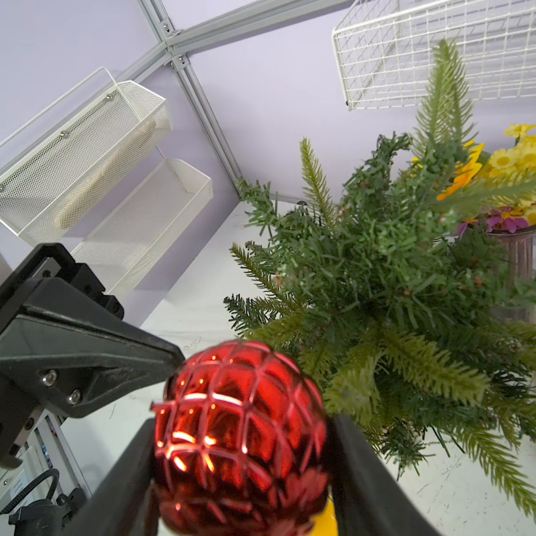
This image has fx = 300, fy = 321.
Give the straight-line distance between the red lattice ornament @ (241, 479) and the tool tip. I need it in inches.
Roughly 0.7 in

